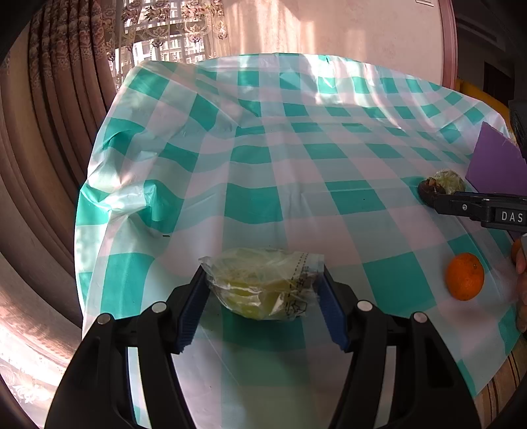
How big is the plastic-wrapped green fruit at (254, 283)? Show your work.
Real size ≈ 5.2 cm
Edge pixels: (208, 282), (312, 286)
Apparent size = sqrt((312 - 208)^2 + (286 - 282)^2) = 104 px
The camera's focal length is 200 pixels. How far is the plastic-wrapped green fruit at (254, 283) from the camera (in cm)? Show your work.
Distance from the camera = focal length * real size / apparent size = 200 * 5.2 / 104 = 10.0 cm
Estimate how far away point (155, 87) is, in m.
0.233
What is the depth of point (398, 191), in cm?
20.6
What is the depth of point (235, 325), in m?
0.103
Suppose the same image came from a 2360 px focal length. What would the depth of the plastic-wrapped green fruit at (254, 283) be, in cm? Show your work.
Distance from the camera = focal length * real size / apparent size = 2360 * 5.2 / 104 = 118.0 cm
